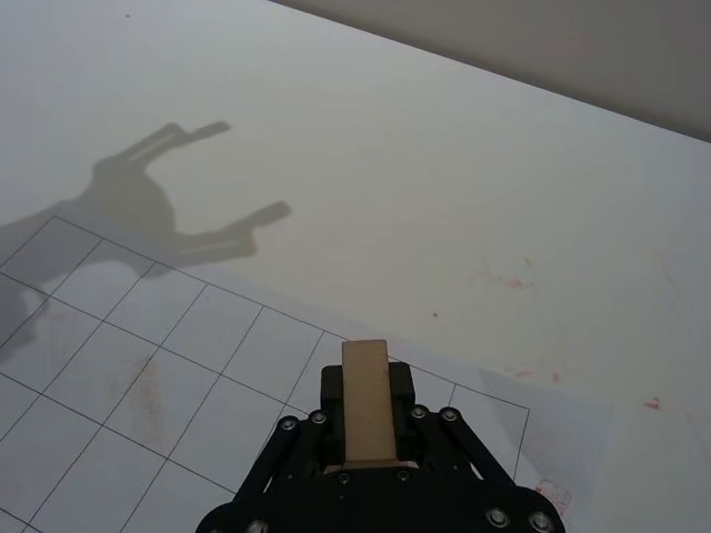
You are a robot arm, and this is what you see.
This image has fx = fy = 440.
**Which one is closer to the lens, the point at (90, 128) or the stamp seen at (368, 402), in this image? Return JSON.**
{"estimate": "stamp seen at (368, 402)"}

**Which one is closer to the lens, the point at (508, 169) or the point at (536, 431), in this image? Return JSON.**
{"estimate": "point at (536, 431)"}

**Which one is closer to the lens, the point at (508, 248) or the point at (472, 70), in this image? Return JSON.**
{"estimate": "point at (508, 248)"}

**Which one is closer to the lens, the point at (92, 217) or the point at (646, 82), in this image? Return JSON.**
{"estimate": "point at (92, 217)"}

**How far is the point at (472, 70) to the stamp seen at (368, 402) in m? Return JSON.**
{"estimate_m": 0.277}

